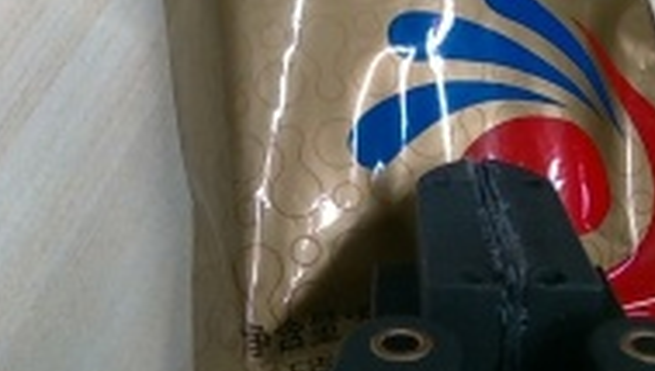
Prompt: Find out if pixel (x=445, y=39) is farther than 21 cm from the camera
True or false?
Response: False.

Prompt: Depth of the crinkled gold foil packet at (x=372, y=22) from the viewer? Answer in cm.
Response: Estimated at 9.8 cm.

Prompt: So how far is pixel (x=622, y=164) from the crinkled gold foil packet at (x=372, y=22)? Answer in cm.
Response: Around 4.9 cm, point to point.

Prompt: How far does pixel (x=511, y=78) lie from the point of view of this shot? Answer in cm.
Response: I'd estimate 10.8 cm.

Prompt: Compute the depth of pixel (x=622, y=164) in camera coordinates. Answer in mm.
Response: Roughly 116 mm.

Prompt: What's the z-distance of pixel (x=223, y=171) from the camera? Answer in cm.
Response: It's 9.4 cm away.

